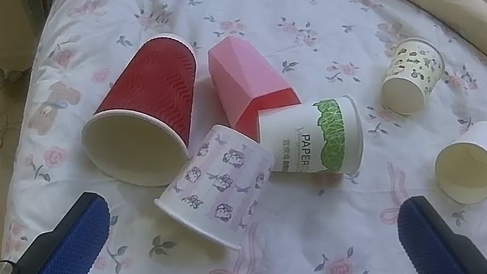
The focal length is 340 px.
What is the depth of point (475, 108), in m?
0.388
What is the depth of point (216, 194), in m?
0.214
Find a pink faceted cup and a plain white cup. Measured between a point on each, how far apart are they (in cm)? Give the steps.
Pink faceted cup: at (245, 82), depth ≈ 29.3 cm
Plain white cup: at (470, 163), depth ≈ 28.5 cm
Offset in the image plane ≈ 23.5 cm
Depth offset = 29.3 − 28.5 = 0.8 cm
Distance = √(offset in the image plane² + depth offset²) = √(23.5² + 0.8²) = 23.5 cm
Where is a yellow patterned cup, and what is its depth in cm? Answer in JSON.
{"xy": [411, 77], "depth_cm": 34.4}
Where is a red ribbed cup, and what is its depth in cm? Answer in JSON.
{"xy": [145, 110], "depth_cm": 23.4}
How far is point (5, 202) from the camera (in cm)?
69.3
